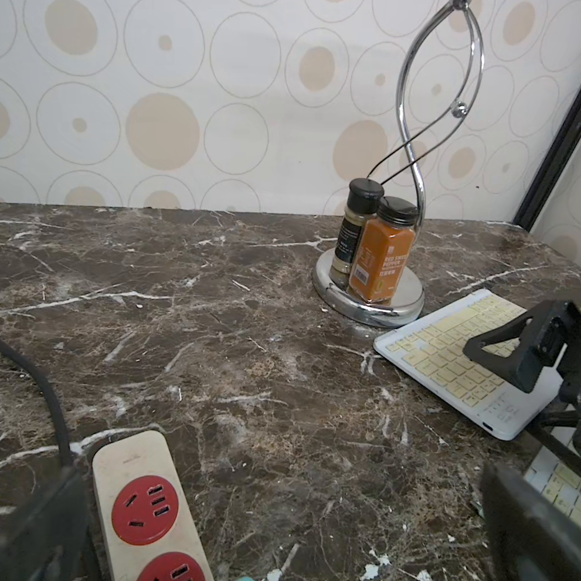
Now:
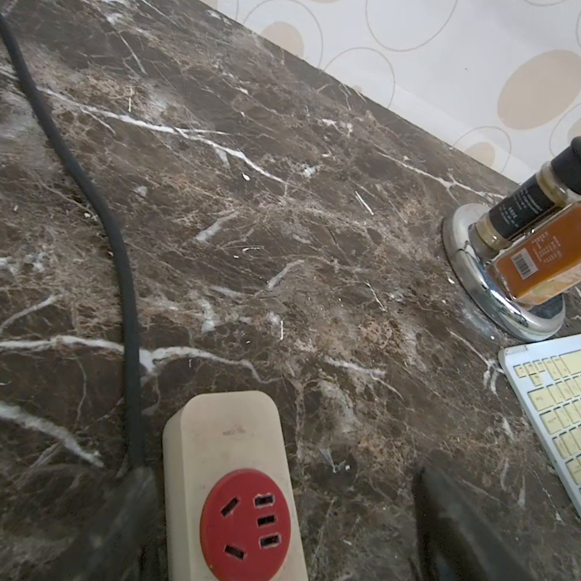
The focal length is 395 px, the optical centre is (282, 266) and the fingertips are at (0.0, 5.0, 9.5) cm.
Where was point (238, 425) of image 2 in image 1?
[134, 454]
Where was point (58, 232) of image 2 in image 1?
[3, 393]
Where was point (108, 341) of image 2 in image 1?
[47, 446]
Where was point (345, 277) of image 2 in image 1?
[229, 340]
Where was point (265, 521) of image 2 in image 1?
[157, 501]
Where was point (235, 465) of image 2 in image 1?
[134, 477]
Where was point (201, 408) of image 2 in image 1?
[106, 453]
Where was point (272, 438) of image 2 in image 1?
[160, 454]
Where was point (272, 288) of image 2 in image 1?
[169, 370]
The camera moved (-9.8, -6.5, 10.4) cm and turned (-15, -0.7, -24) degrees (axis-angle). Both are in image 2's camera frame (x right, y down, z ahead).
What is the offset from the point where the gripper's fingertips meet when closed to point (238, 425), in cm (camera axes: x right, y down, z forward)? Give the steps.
Match in image 1: (134, 454)
Lens distortion: small
Without the rotation = (134, 454) rotated by (15, 0.7, 24) degrees = (110, 273)
Shift in y = 273 − 425 = -152 px
Pixels from centre = 273 − 266 = 7 px
Depth = (focal length × move down − pixels from centre × move ahead) ÷ shift = (395 × (-6.5) − 7 × 10.4) ÷ (-152) = (-2567.5 − 72.8) ÷ (-152) = -2640.3 ÷ (-152) = 17.4 cm
Right of the camera ≈ -1.9 cm
Down from the camera ≈ 6.6 cm
From the fingertips = (right, down, depth) − fingertips = (-1.9, 6.6, 17.4) − (0.0, 5.0, 9.5) = (-1.9, 1.6, 7.9) cm
Is that point where the fingertips would close? no
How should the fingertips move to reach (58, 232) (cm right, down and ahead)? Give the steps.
Match in image 1: (3, 393)
Lens distortion: small, but non-square pixels can throw off triangulation
Estimated depth ≈ 20.6 cm
Right of the camera = (x − centre x) × depth ÷ focal length = (58 − 282) × 20.6 ÷ 395 = -11.7 cm
Down from the camera = (y − centre y) × depth ÷ focal length = (232 − 266) × 20.6 ÷ 395 = -1.8 cm
From the fingertips = (right, down, depth) − fingertips = (-11.7, -1.8, 20.6) − (0.0, 5.0, 9.5) = (-11.7, -6.8, 11.1) cm
Is that point where the fingertips would close? no
